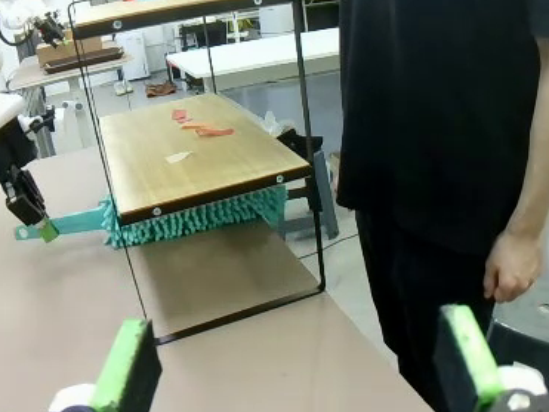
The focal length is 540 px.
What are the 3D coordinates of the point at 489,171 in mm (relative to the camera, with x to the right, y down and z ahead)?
(268, -41, 626)

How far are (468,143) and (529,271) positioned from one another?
0.574ft

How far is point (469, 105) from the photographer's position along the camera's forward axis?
0.601 m

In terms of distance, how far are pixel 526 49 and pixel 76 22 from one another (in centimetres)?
47.0

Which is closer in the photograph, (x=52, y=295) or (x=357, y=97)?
(x=52, y=295)

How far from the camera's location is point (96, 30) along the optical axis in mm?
420

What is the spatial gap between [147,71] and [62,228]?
5.961 meters

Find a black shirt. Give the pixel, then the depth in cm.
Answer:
[469, 25], 55.5 cm

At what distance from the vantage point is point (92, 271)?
27.98 inches

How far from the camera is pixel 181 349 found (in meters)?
0.552

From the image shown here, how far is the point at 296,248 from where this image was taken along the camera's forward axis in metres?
2.397

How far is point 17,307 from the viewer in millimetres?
644

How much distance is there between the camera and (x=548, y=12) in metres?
0.478

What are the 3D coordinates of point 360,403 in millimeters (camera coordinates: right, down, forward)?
(77, 180, 456)

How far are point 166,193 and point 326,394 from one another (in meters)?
0.249

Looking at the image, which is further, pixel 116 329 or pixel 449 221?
pixel 449 221

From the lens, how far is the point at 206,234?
2.558 feet

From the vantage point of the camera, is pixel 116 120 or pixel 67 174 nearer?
pixel 116 120
